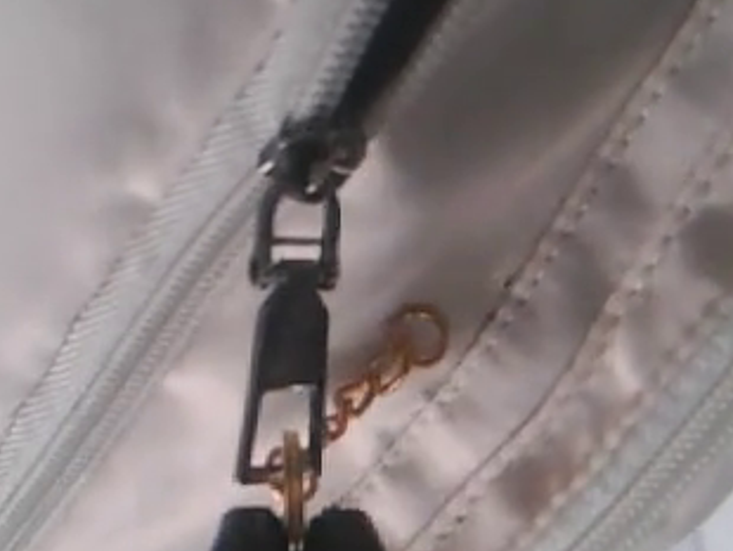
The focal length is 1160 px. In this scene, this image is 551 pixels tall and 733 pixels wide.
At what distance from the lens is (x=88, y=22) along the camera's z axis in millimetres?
163

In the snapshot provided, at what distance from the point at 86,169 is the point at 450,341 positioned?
59mm

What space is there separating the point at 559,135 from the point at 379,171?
0.96 inches

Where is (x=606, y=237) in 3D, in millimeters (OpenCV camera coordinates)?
(30, -5, 147)

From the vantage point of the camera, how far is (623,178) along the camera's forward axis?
0.476 feet

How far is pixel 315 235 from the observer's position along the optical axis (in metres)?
0.153

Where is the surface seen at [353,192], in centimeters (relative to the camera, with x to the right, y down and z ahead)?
(-0.2, -1.1, 15.8)

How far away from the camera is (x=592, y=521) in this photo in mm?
152

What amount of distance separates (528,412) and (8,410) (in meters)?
0.085

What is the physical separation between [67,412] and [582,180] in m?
0.087

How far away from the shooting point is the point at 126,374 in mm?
176

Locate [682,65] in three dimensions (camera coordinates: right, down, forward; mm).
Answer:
(36, -24, 139)

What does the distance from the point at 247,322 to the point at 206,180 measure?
23mm

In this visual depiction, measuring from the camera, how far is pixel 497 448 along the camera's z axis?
15.8 cm

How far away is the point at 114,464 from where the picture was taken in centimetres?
18.7

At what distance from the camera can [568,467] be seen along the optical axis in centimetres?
15.3

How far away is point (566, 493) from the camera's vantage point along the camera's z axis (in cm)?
15.3
